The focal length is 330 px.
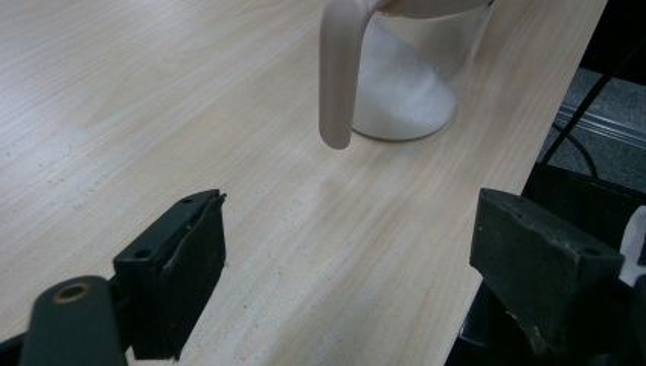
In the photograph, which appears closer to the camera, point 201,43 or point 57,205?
point 57,205

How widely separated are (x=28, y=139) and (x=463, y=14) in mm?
258

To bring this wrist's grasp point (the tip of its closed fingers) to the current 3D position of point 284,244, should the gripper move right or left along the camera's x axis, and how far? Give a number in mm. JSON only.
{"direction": "left", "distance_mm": 29}

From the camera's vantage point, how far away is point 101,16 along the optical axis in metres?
0.300

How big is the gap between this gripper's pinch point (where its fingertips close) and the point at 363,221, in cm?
5.6

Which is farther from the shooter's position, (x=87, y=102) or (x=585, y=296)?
(x=87, y=102)

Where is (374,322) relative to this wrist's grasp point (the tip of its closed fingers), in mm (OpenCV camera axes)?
(12, 51, 25)

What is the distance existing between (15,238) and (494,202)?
0.706 ft

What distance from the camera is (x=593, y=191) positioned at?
13.68 inches

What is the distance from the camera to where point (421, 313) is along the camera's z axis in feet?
0.462

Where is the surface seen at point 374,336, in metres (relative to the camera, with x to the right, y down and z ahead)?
(0.021, 0.063, 0.136)

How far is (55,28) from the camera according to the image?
288mm

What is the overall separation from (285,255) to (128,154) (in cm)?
11.8

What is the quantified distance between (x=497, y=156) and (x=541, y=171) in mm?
233

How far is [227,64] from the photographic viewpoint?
24.9 cm

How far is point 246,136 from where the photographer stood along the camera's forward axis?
0.205m

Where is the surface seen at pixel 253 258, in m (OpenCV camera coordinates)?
(-0.033, 0.036, 0.157)

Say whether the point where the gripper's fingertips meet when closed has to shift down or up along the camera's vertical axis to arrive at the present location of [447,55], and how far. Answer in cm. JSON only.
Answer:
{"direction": "up", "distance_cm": 6.9}

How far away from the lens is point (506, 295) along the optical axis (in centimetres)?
8.1

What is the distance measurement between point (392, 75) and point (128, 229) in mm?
155

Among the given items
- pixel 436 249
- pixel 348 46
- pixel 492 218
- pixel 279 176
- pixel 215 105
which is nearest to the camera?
pixel 492 218

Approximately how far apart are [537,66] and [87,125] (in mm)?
314

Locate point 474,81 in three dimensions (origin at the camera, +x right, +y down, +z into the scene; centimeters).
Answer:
(10.6, -7.1, 23.1)

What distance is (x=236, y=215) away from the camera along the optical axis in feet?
0.562

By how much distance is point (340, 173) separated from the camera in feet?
0.610

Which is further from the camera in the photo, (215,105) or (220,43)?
(220,43)

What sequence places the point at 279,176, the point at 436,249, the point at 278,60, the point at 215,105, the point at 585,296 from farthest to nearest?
the point at 278,60 > the point at 215,105 > the point at 279,176 > the point at 436,249 > the point at 585,296
